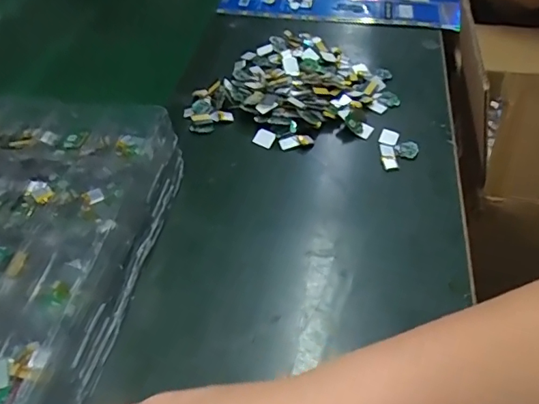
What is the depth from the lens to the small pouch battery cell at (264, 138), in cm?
55.1
